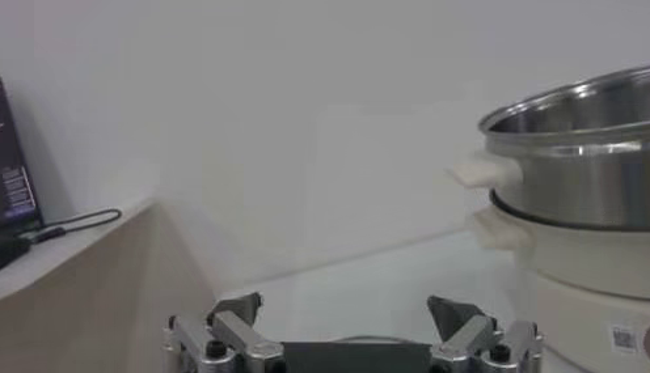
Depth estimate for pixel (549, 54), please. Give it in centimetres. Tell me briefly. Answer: Pixel (549, 54) has a depth from the camera of 66.8 cm.
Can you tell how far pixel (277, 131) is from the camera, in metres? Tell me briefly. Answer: Pixel (277, 131) has a depth from the camera of 0.721 m.
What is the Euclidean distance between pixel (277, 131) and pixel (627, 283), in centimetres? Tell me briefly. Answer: Going straight from pixel (277, 131) to pixel (627, 283) covers 53.6 cm.
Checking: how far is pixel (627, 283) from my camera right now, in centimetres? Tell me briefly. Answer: From where the picture was taken, pixel (627, 283) is about 30.7 cm away.
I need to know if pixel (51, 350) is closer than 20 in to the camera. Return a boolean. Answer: false
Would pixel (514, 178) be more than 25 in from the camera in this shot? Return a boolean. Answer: false
